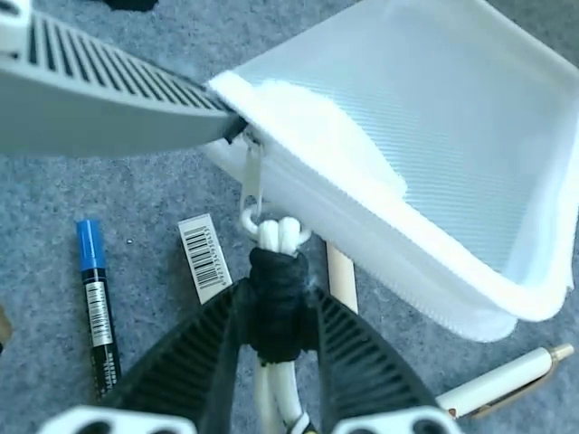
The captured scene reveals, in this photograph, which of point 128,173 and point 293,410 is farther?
point 128,173

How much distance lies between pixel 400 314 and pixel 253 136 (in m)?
0.121

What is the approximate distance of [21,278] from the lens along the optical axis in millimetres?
189

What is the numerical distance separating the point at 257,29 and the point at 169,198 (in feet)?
0.410

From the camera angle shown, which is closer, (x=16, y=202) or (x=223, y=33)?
(x=16, y=202)

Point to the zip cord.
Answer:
(271, 240)

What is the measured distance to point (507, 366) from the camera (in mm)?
188

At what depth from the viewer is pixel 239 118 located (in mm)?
118

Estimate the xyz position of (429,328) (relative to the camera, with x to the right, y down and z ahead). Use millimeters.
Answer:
(62, 54, 196)

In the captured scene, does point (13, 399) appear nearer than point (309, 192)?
No

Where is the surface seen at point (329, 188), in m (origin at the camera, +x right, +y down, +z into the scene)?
(0.008, -0.008, 0.114)

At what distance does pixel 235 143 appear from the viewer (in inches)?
5.22

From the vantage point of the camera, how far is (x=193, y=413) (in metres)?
0.079

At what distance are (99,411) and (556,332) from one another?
0.208 m

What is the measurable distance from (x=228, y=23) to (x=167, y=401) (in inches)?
9.35

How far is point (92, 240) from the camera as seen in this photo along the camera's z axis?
7.49 inches

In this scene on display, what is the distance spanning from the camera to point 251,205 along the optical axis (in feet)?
0.409

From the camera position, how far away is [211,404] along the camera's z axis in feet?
0.268
